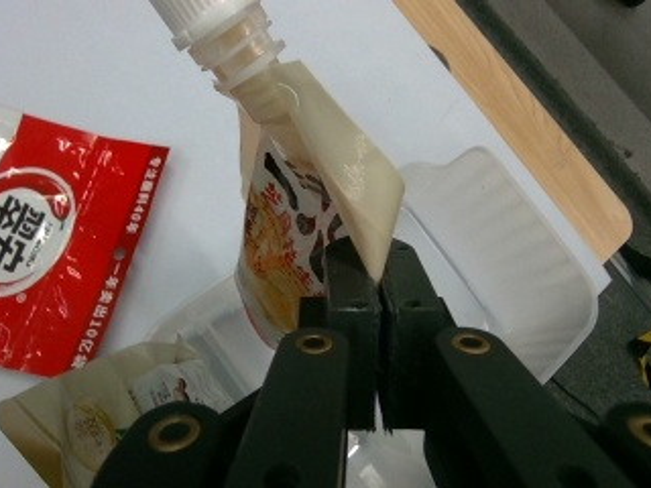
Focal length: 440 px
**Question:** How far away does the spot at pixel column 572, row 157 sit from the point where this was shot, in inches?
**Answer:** About 17 inches.

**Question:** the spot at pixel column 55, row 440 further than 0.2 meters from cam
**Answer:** No.

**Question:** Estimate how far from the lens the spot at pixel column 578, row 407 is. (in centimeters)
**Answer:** About 104 centimeters.

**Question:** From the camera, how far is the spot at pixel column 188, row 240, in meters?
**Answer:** About 0.30 meters.

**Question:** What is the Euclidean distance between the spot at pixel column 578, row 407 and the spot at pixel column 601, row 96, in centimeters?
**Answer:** About 92 centimeters.

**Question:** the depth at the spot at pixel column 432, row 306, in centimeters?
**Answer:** About 8 centimeters.

